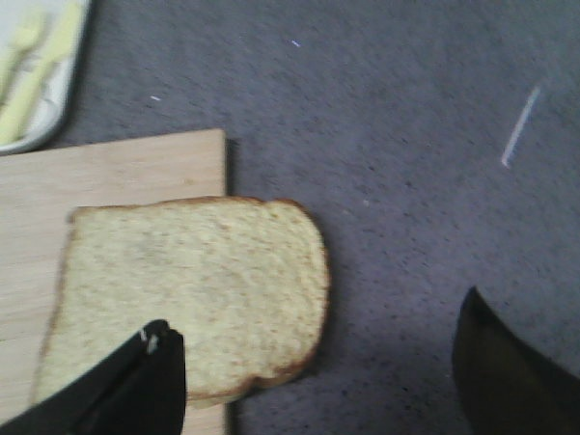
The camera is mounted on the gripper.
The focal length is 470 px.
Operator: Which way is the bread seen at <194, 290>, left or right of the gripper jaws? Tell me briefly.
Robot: Left!
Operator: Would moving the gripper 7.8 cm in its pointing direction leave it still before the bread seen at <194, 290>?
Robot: yes
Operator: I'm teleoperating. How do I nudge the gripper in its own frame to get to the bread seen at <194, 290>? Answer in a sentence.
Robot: Move 6.3 cm to the left, 5.3 cm down and 12.5 cm forward.
